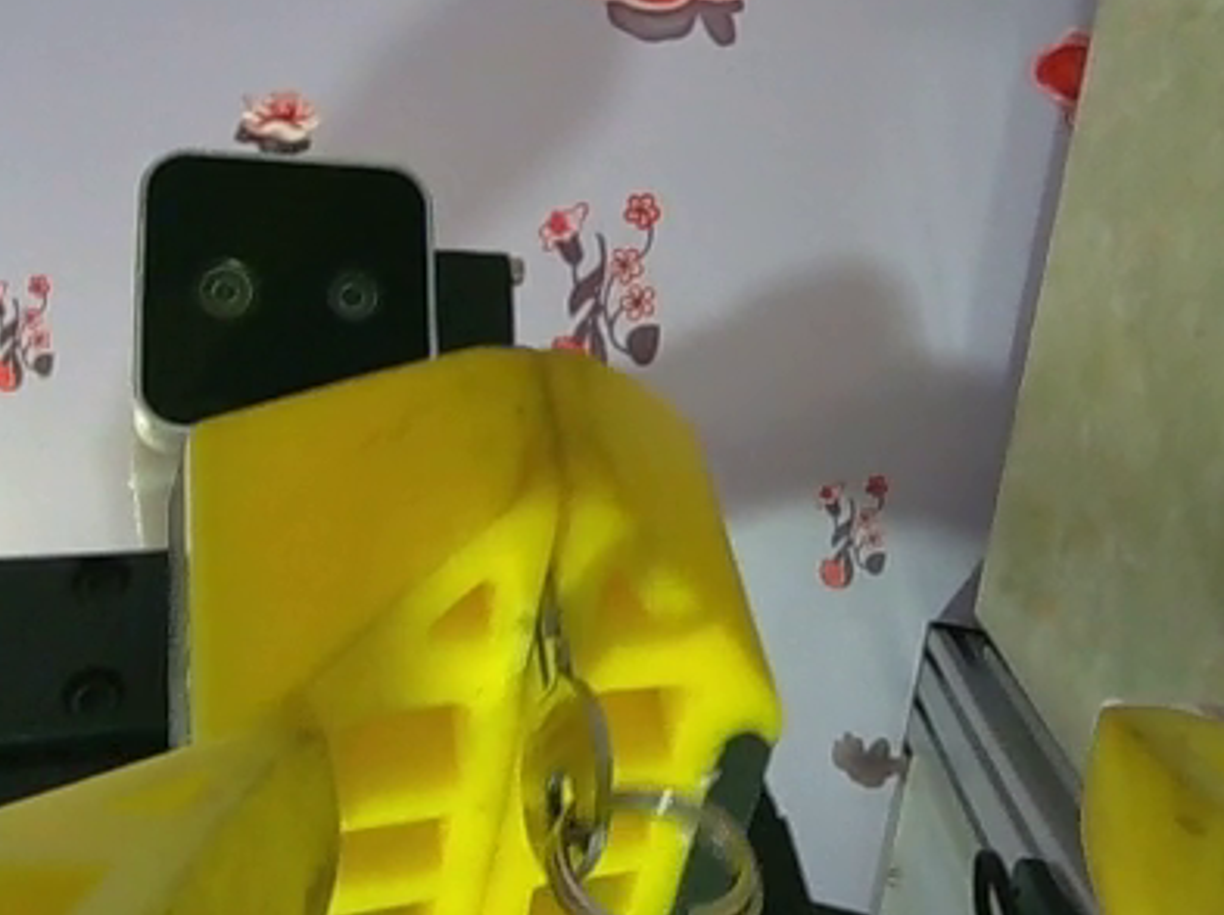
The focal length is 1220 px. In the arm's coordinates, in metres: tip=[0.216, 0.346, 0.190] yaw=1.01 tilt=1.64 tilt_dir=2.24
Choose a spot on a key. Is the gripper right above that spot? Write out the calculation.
Key: at (568, 748)
Spot straight below the gripper: (707, 775)
Offset right in the picture: about -0.003 m
Offset up in the picture: about 0.005 m
Picture right, in the arm's axes = (cos(yaw), sin(yaw)) = (cos(1.01), sin(1.01)) = (0.532, 0.847)
Picture up, in the arm's axes = (-sin(yaw), cos(yaw)) = (-0.847, 0.532)
Move = offset right * picture right + offset up * picture up = -0.003 * (0.532, 0.847) + 0.005 * (-0.847, 0.532) = (-0.006, 0.000) m
Target = tip + move = (0.216, 0.346) + (-0.006, 0.000) = (0.210, 0.346) m
Distance to move = sqrt((-0.006)^2 + 0.000^2) = 0.006 m
Lined up (within 0.02 m)? 0.006 < 0.02, so yes
